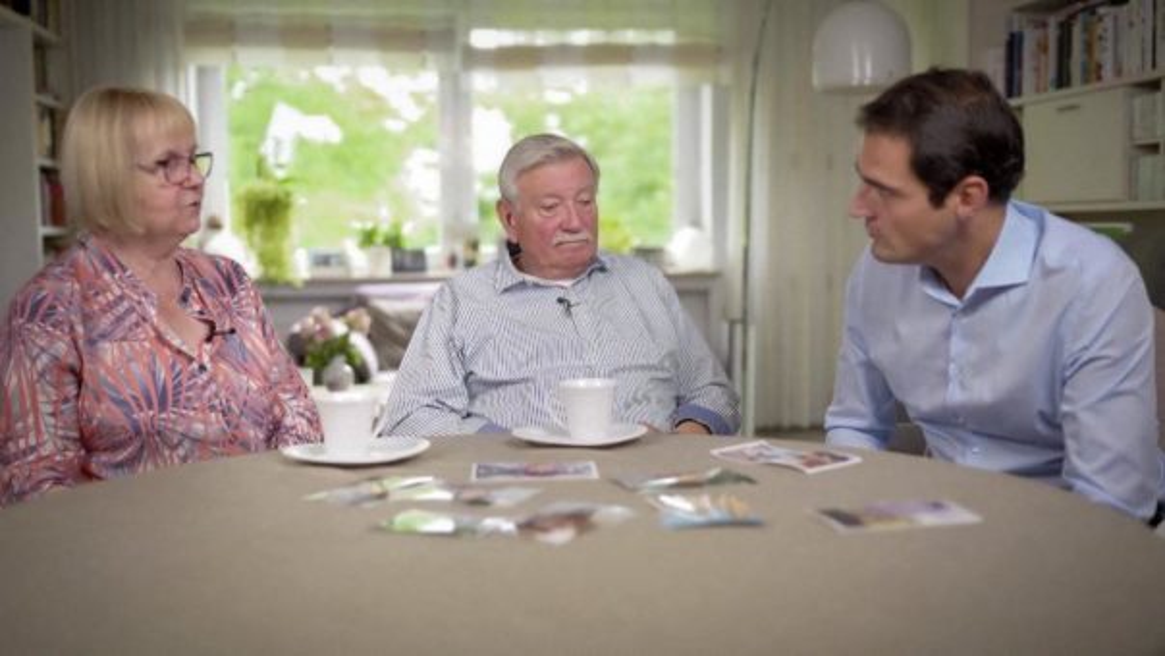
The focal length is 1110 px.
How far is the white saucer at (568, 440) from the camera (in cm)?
145.7
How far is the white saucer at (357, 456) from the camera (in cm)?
135.9
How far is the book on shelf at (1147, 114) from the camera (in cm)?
397.1
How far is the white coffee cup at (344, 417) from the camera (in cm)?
135.7
